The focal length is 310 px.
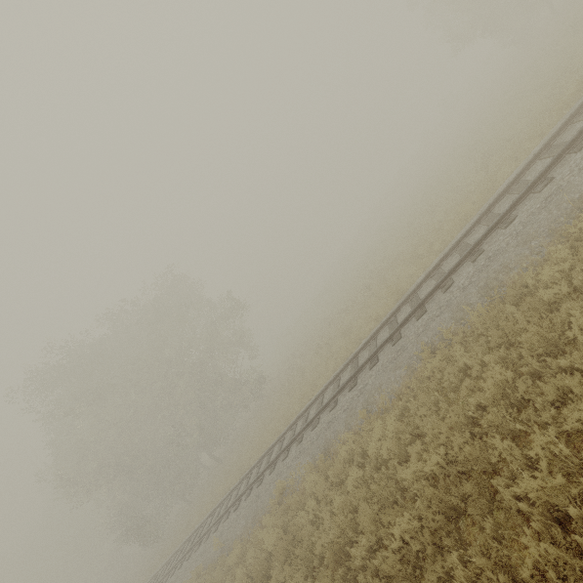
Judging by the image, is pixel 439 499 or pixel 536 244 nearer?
pixel 439 499

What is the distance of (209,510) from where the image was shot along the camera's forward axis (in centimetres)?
2090

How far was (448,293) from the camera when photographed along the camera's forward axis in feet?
31.4

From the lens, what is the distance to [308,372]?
21.3m

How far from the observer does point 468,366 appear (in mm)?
7563

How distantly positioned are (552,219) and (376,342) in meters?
6.83

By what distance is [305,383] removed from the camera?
2046 cm

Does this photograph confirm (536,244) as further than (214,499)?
No

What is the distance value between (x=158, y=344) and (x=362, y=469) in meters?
24.8

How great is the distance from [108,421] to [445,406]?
25663 millimetres

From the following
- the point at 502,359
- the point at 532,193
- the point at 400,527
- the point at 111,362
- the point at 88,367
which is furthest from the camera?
the point at 111,362

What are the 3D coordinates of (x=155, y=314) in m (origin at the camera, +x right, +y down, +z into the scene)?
(-12.26, 2.14, 28.59)

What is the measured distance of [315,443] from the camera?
38.3 feet

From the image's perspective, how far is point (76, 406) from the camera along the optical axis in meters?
24.3

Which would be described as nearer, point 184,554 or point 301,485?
point 301,485

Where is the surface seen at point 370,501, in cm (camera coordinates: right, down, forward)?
(172, 454, 665)

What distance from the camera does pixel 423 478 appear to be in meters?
6.21

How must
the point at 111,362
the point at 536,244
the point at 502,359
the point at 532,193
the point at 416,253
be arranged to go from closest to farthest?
the point at 502,359 → the point at 536,244 → the point at 532,193 → the point at 416,253 → the point at 111,362

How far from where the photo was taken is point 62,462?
96.9ft

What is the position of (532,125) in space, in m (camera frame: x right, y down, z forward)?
(10.43, -7.16, 13.36)

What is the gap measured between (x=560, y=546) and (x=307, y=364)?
21.2 meters
